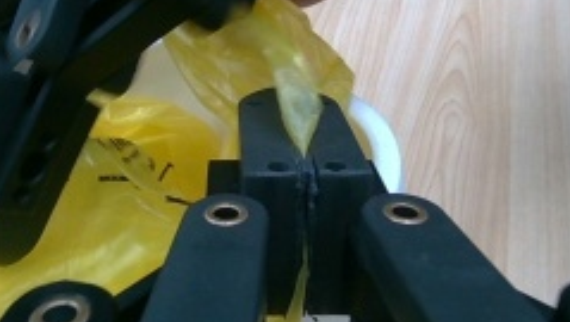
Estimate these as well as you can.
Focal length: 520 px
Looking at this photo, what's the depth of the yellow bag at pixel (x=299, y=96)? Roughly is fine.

~4 inches

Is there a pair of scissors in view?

No, there isn't.

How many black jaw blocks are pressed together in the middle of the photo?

There are two jaw blocks.

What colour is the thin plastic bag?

The plastic bag is yellow.

